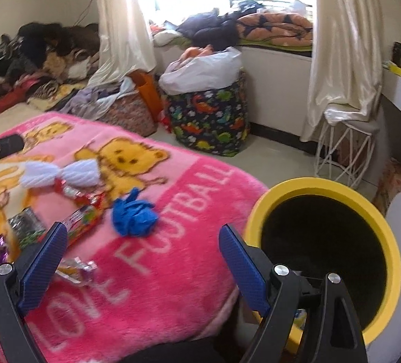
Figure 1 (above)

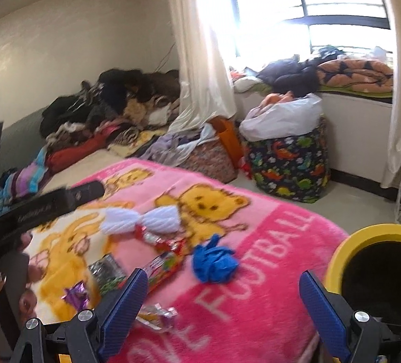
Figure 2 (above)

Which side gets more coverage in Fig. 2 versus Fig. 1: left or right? Left
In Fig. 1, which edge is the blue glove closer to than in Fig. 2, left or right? Left
